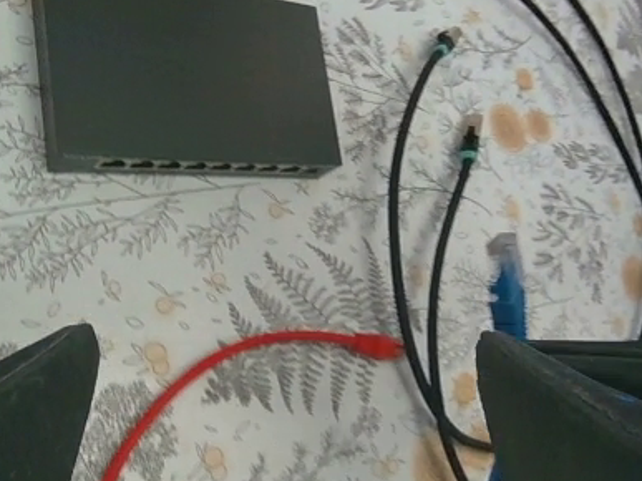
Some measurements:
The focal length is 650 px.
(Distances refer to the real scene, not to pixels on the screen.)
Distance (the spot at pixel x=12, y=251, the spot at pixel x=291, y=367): 15.5 cm.
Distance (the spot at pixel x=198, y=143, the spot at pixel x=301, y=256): 9.1 cm.
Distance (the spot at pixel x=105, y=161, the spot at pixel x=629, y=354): 23.3 cm.
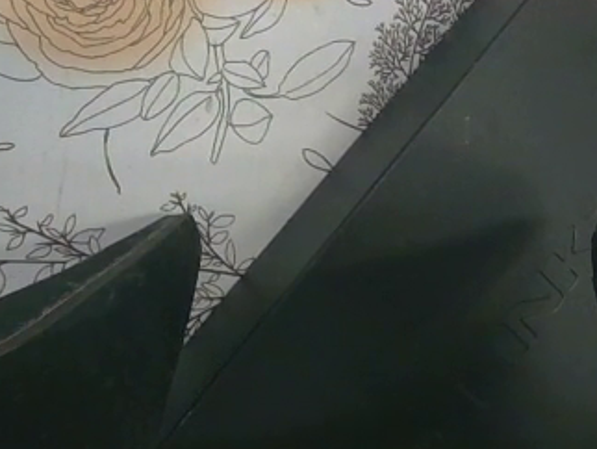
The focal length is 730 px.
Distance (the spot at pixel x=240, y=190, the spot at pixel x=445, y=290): 4.9 cm.
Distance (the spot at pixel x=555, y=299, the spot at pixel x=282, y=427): 6.7 cm.
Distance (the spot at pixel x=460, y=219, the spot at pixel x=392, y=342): 2.9 cm.
